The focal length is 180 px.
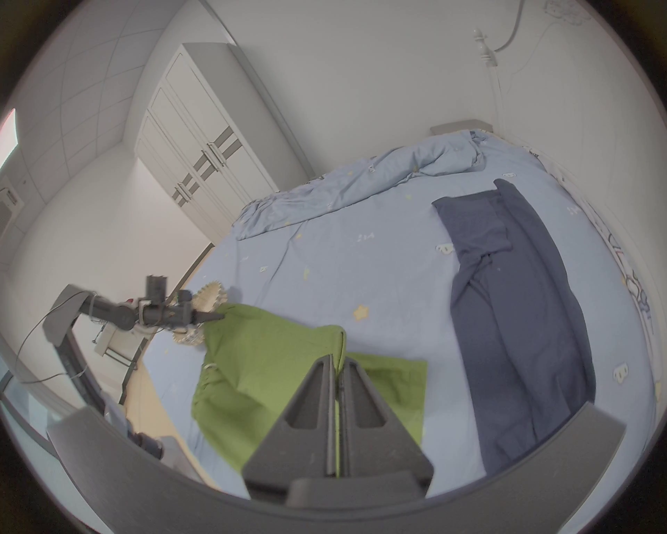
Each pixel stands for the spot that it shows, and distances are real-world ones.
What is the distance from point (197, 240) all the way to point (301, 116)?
11.113 feet

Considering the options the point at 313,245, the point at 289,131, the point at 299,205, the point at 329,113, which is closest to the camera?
the point at 313,245

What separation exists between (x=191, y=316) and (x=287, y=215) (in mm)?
643

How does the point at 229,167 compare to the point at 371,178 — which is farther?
the point at 229,167

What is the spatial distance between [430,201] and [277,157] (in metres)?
1.340

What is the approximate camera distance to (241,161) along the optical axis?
1190 mm

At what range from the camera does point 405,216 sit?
49.9 centimetres

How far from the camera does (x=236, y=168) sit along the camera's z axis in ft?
4.094

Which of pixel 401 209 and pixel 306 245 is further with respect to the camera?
pixel 306 245

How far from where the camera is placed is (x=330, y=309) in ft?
1.298

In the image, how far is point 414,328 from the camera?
28.7 centimetres

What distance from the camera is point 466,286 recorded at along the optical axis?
0.926ft

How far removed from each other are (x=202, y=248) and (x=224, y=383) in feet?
13.299

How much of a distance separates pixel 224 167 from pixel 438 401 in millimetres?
1829

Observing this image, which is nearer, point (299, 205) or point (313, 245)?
point (313, 245)

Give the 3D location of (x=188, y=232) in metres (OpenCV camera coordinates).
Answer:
(-3.068, -0.735, 3.150)

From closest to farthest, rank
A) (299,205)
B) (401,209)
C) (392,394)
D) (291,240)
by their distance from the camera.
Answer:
(392,394) < (401,209) < (291,240) < (299,205)

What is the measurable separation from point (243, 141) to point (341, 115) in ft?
2.633

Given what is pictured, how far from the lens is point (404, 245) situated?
1.394 ft

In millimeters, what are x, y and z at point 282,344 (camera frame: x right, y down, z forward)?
(-92, 141, 309)

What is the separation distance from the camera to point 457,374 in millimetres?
207

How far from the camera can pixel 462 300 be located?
272 millimetres

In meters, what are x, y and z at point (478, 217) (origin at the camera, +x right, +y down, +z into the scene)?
(0.345, -0.119, 0.345)
